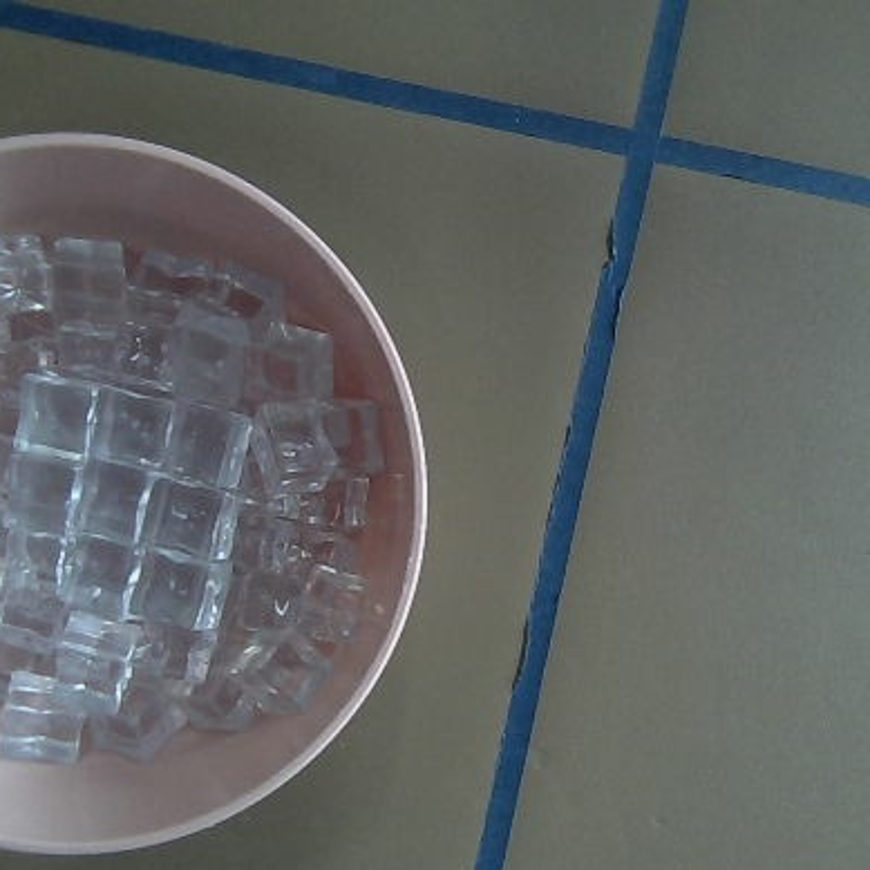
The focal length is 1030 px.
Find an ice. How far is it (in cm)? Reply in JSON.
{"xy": [41, 716], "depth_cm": 33.4}
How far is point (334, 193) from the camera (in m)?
0.381
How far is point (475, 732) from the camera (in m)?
0.384
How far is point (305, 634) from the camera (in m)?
0.335
